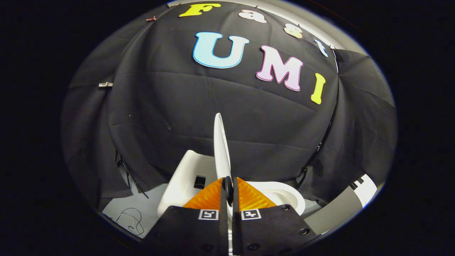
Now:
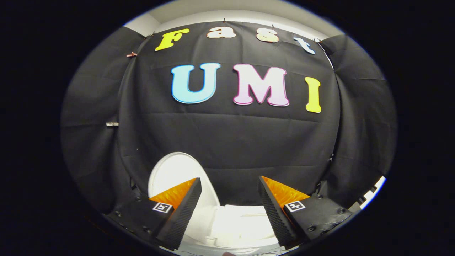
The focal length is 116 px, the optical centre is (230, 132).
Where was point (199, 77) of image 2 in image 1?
[227, 46]
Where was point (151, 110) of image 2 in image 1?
[162, 69]
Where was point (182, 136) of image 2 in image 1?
[195, 101]
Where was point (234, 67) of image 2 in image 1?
[262, 46]
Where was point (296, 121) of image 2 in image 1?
[301, 106]
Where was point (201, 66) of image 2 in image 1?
[230, 37]
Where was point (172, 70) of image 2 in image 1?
[197, 34]
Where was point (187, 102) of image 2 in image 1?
[208, 65]
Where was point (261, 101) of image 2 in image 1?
[279, 81]
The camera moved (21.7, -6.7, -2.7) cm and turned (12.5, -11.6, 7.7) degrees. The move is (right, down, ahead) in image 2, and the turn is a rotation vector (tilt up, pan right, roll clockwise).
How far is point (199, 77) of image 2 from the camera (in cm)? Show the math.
Same point in image 1: (227, 46)
Lens distortion: too large to triangulate
Depth ≈ 64.7 cm
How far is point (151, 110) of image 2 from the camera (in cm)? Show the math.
Same point in image 1: (162, 69)
Lens distortion: too large to triangulate
Depth ≈ 64.6 cm
